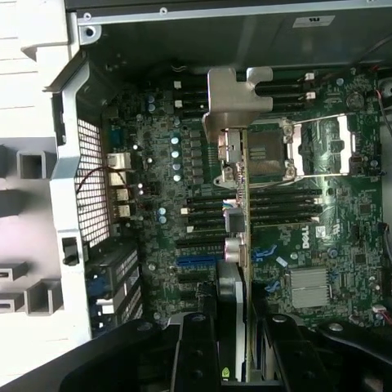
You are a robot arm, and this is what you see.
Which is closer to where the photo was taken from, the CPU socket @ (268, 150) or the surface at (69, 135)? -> surface at (69, 135)
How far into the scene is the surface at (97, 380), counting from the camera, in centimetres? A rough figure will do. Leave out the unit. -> 8
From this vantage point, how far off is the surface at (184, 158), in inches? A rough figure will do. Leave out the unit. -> 14
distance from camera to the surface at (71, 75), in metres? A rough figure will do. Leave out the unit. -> 0.23
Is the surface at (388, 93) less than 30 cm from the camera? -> Nope.
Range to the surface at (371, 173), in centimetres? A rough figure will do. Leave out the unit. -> 36
